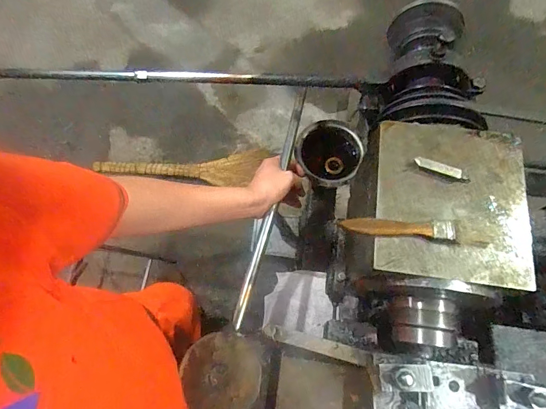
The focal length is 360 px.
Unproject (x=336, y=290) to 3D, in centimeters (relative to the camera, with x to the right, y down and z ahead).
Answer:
(9.1, 12.4, 51.6)

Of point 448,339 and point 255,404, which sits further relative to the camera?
point 255,404

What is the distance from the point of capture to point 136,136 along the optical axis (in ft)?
5.265

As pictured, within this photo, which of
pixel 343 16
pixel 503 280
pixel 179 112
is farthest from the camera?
pixel 343 16

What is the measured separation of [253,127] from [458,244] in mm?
1342

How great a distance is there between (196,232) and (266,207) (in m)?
0.893

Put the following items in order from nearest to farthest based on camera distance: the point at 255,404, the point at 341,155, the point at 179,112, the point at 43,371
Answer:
the point at 43,371, the point at 255,404, the point at 341,155, the point at 179,112

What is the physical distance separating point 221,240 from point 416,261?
3.549 feet

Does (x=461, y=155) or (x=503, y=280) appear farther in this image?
(x=461, y=155)

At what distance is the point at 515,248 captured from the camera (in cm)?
35.5

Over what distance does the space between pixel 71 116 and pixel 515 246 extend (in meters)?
1.613

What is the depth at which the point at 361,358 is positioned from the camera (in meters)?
0.434

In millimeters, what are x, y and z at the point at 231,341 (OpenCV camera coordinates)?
(-53, 174, 454)

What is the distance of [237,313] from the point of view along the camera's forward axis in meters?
0.476

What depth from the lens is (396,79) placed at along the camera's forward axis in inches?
19.48

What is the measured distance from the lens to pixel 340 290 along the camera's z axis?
512 millimetres

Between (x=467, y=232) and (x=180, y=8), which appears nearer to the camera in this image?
(x=467, y=232)

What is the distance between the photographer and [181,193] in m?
0.449

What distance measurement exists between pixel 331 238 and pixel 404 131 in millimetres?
327

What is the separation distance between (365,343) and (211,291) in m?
0.932

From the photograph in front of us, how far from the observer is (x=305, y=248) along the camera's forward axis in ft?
2.333

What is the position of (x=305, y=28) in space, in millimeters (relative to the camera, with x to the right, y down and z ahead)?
(187, -1014, 2058)

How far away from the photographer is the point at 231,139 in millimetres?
1591
